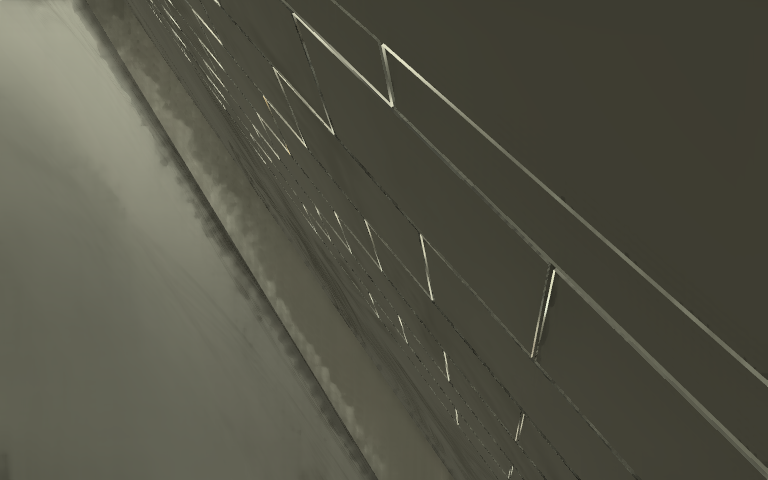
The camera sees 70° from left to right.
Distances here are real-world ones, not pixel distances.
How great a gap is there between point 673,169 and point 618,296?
0.153 ft

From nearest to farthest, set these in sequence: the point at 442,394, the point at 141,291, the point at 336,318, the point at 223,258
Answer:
the point at 141,291
the point at 442,394
the point at 223,258
the point at 336,318

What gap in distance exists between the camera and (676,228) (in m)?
0.095

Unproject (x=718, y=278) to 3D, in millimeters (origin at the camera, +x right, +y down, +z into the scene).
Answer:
(57, 7, 93)

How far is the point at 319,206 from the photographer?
0.536m

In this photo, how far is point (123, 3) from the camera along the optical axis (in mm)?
2782

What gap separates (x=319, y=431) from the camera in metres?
0.899

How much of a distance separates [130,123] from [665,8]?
3.913 feet

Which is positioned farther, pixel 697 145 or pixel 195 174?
pixel 195 174

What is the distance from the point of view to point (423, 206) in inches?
8.78

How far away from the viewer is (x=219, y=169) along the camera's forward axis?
6.806 ft

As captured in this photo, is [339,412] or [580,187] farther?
[339,412]

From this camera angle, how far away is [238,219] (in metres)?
1.934

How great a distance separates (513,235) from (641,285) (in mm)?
48

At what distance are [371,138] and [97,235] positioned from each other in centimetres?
26.6

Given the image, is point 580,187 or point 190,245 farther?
point 190,245

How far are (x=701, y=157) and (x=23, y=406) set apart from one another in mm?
213

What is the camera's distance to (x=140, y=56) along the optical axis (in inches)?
99.45

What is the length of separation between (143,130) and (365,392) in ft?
2.926

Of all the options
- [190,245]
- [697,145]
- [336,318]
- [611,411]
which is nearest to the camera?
[697,145]

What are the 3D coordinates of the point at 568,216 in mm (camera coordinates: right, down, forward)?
(42, -5, 126)

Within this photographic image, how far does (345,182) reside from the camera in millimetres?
343

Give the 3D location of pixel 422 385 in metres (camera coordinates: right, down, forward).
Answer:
(0.047, 0.178, 0.672)
